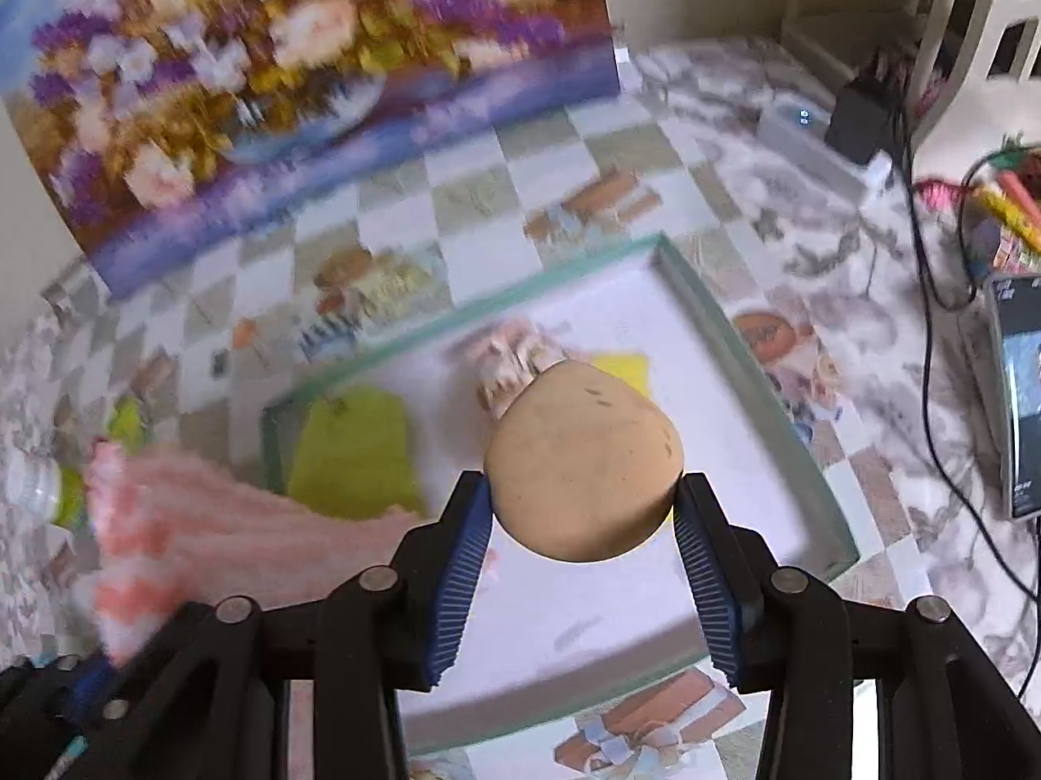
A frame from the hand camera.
**Question:** Tell me the width of the tan sponge in the real world. No need to be exact. Tell me briefly.
**Answer:** I'd estimate 5 centimeters.

**Question:** How far apart are the tan sponge at (583, 462) and the tray at (698, 300) in real space, point to point? No need to be exact. Tell me briefly.
**Answer:** 22 centimeters

**Question:** Which would the camera see as farther away: the tan sponge or the tray? Tell me briefly.
**Answer:** I think the tray.

